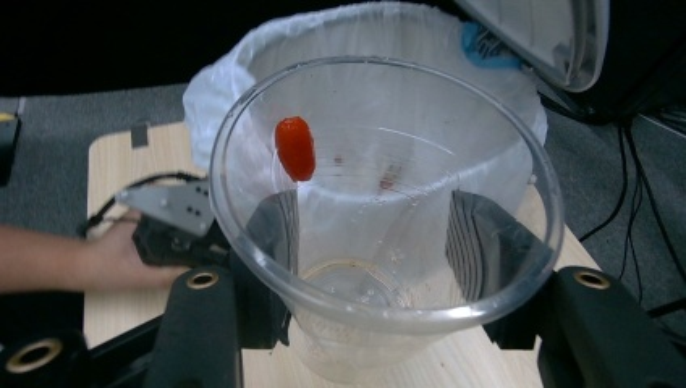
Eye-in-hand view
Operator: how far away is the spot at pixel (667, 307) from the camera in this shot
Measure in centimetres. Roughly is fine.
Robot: About 92cm from the camera.
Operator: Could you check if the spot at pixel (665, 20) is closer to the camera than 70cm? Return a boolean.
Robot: False
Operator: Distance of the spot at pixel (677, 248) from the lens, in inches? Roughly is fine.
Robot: It's 47in away.
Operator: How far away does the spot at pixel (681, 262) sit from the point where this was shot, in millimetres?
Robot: About 1159mm from the camera.
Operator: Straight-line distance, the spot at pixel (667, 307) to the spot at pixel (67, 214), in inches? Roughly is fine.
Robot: Somewhere around 71in.
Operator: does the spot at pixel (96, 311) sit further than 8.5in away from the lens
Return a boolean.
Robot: True
